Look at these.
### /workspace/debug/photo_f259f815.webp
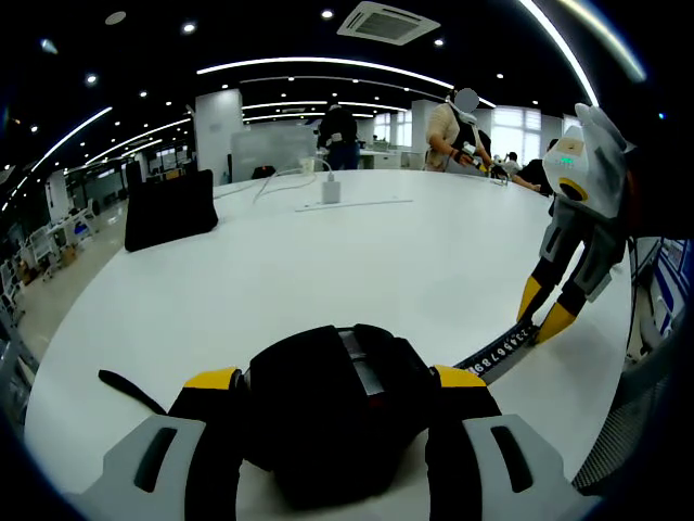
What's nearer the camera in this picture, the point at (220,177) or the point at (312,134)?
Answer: the point at (312,134)
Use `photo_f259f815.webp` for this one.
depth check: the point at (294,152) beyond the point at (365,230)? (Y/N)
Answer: Y
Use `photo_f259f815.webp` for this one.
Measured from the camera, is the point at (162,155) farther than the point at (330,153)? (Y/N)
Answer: Y
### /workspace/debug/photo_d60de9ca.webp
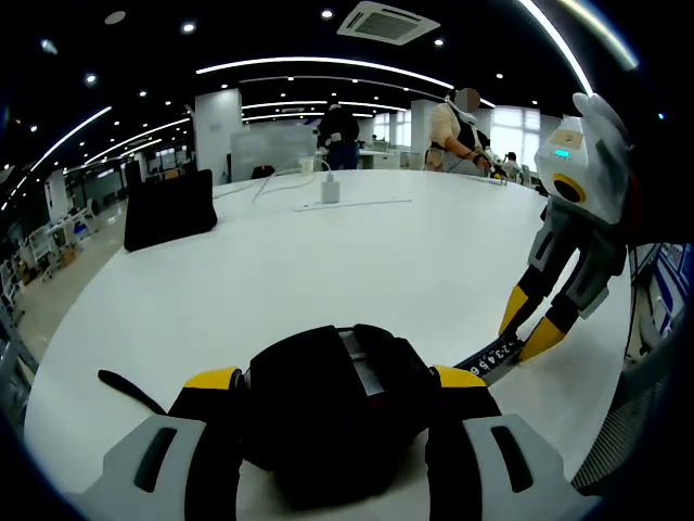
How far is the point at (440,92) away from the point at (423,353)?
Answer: 21.1 ft
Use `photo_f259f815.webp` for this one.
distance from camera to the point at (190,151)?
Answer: 13.1 ft
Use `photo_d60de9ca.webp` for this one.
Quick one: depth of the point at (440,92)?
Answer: 13.7 ft
